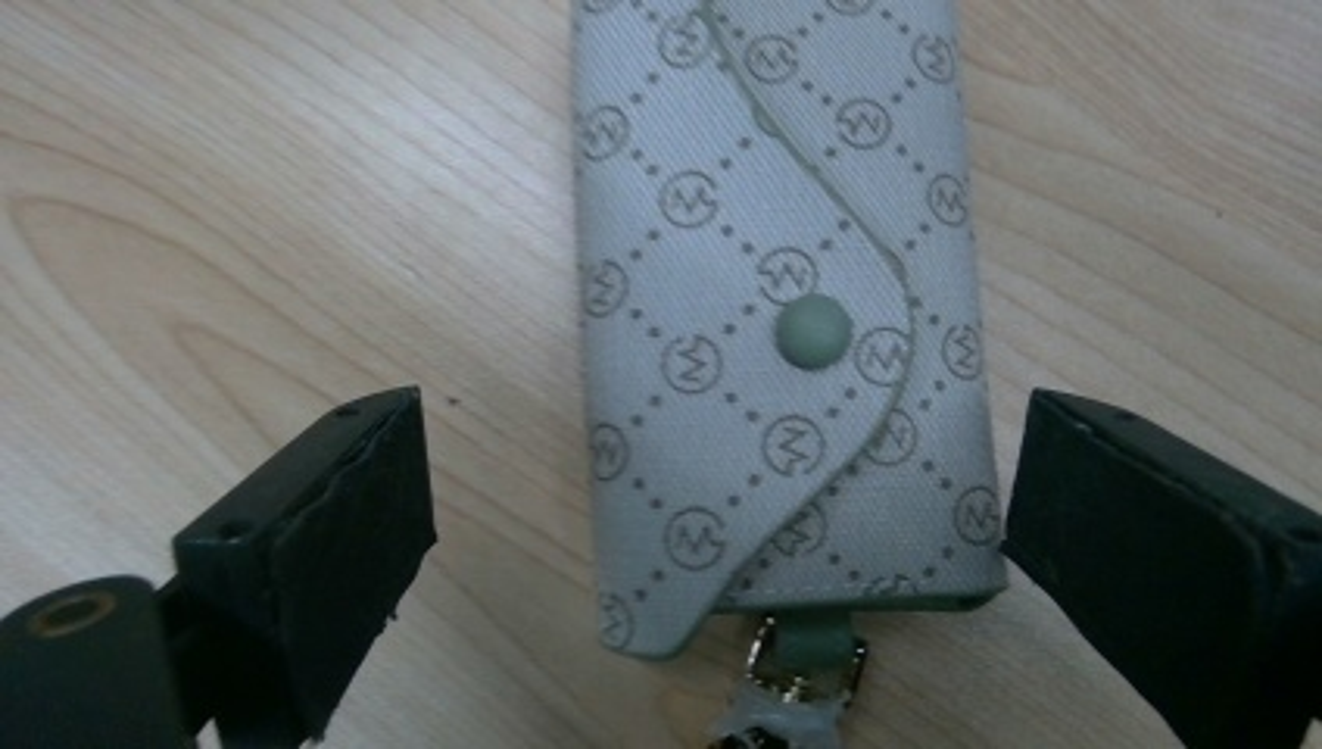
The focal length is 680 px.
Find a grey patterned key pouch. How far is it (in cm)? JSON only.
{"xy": [790, 425], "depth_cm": 9.5}
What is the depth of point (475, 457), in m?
0.120
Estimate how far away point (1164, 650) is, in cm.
6.7
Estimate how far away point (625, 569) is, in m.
0.096
